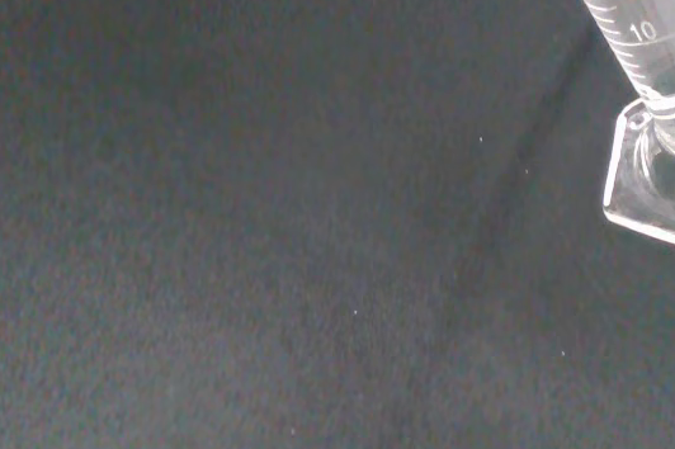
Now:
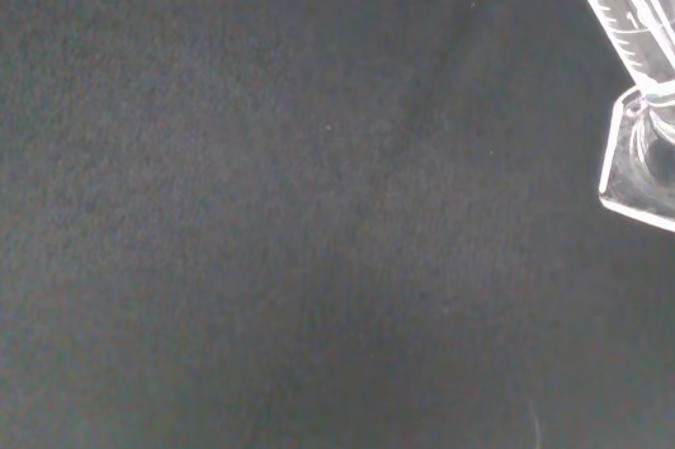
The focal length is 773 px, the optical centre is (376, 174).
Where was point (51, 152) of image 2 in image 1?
[36, 332]
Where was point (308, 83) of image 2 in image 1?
[332, 258]
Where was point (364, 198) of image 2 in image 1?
[401, 406]
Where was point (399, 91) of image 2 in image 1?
[439, 272]
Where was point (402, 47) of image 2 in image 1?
[442, 219]
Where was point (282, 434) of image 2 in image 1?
out of view
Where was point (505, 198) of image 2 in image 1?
[586, 417]
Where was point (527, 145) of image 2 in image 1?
[607, 346]
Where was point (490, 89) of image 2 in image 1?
[552, 273]
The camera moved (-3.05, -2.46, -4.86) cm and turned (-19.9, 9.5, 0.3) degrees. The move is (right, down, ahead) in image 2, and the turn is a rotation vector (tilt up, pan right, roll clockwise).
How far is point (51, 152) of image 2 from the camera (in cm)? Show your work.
Match in image 1: (36, 332)
Lens distortion: small
With the camera's turn undone = (36, 332) rotated by (19.9, -9.5, -0.3) degrees = (-126, 64)
Shift in x = -126 - 51 = -177 px
Pixels from centre = -126 - 376 = -502 px
Depth = (focal length * move right - pixels from centre * move ahead) / shift = (773 * (-3.05) - (-502) * (-4.86)) / (-177) = (-2357.65 - 2439.72) / (-177) = -4797.37 / (-177) = 27.1 cm
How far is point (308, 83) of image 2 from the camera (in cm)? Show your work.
Match in image 1: (332, 258)
Lens distortion: small
With the camera's turn undone = (332, 258) rotated by (19.9, -9.5, -0.3) degrees = (197, -16)
Shift in x = 197 - 308 = -111 px
Pixels from centre = 197 - 376 = -179 px
Depth = (focal length * move right - pixels from centre * move ahead) / shift = (773 * (-3.05) - (-179) * (-4.86)) / (-111) = (-2357.65 - 869.94) / (-111) = -3227.59 / (-111) = 29.1 cm
